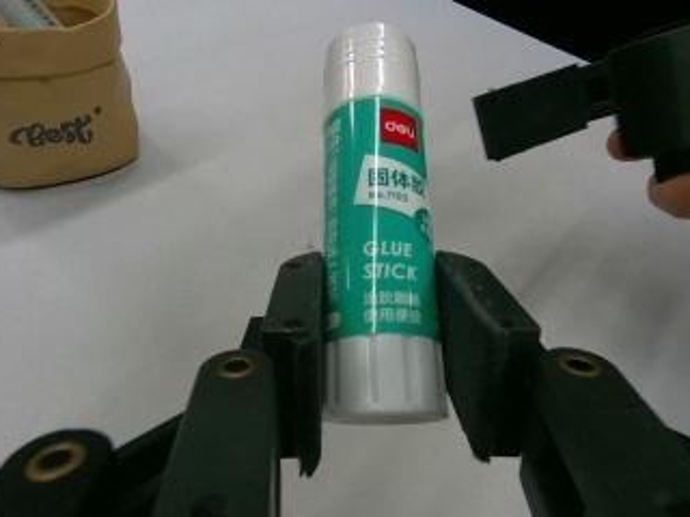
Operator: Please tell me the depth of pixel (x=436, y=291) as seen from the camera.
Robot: 3.4 inches
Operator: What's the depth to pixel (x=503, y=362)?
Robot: 2.6 inches
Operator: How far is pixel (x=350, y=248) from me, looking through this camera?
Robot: 3.2 inches
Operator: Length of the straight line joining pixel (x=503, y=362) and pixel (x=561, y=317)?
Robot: 6.9 inches
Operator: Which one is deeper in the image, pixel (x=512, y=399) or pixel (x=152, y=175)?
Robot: pixel (x=152, y=175)
